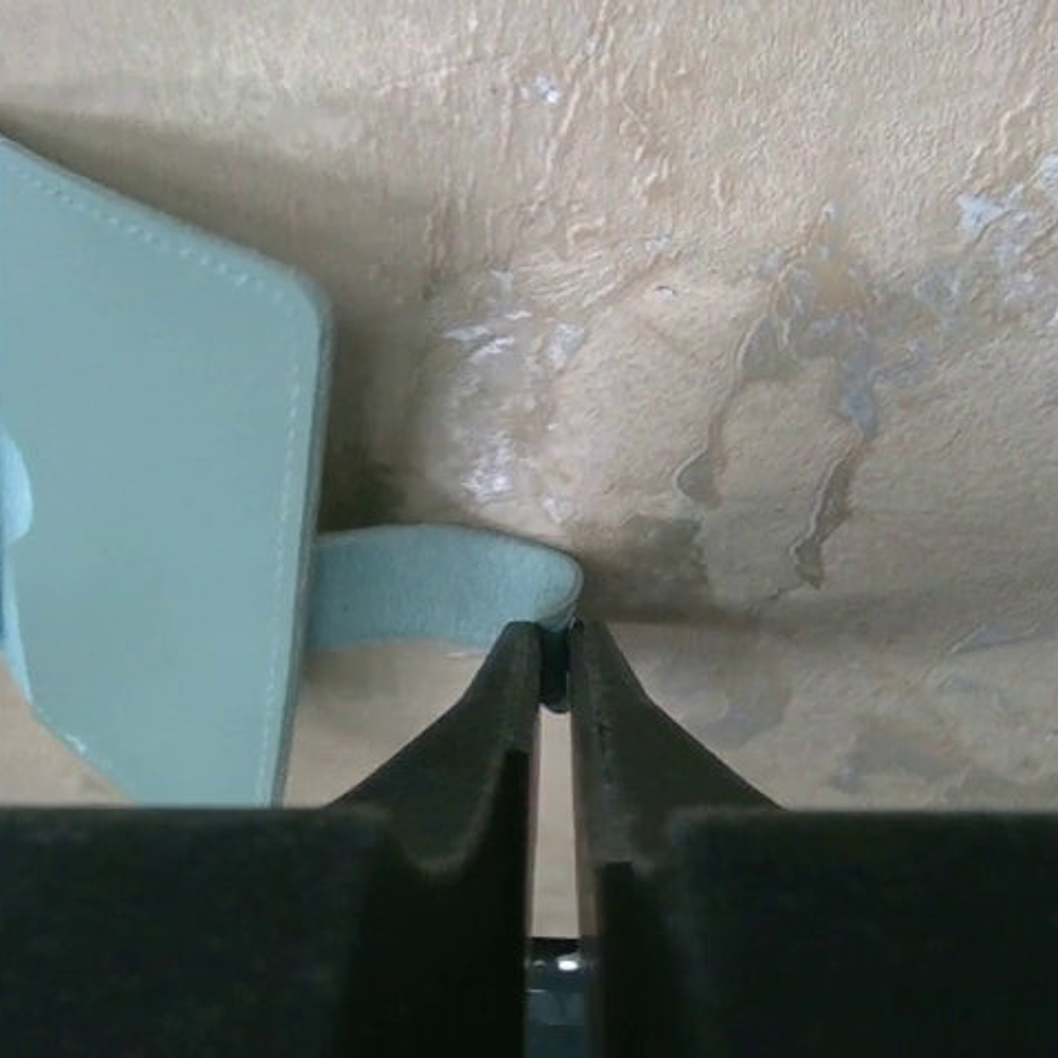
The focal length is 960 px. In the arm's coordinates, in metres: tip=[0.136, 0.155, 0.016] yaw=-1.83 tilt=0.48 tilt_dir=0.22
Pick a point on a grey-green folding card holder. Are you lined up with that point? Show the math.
Grey-green folding card holder: at (148, 336)
Going straight down, the gripper lands at: (571, 608)
Gap right in the picture ≈ -0.053 m
Gap up in the picture ≈ 0.048 m
Picture right, in the arm's axes = (cos(yaw), sin(yaw)) = (cos(-1.83), sin(-1.83)) = (-0.256, -0.967)
Picture up, in the arm's axes = (-sin(yaw), cos(yaw)) = (0.967, -0.256)
Move = gap right × picture right + gap up × picture up = -0.053 × (-0.256, -0.967) + 0.048 × (0.967, -0.256) = (0.060, 0.039) m
Goal = tip + move = (0.136, 0.155) + (0.060, 0.039) = (0.196, 0.194) m
Distance to move = √(0.060² + 0.039²) = 0.072 m
Lined up (within 0.02 m)? 0.072 ≥ 0.02, so no
